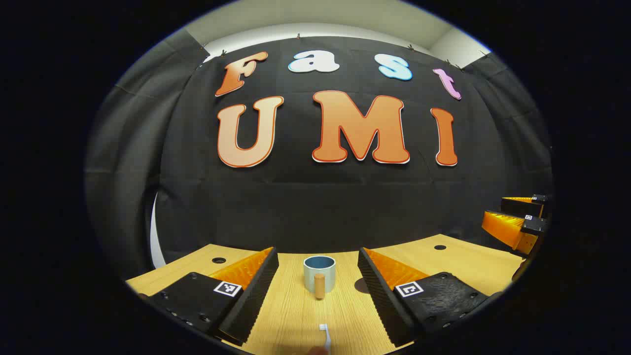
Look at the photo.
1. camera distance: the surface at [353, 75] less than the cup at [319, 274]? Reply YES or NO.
NO
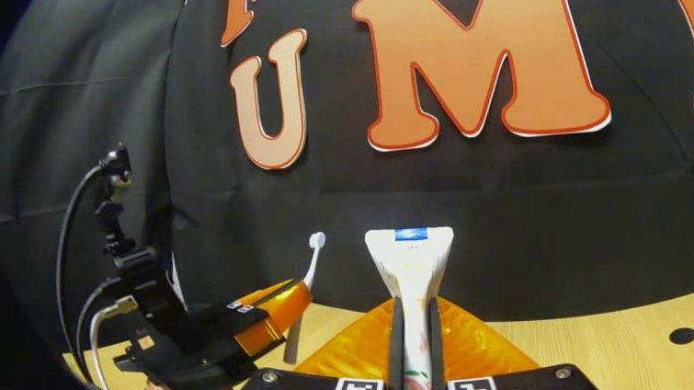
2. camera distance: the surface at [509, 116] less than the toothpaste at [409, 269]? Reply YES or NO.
NO
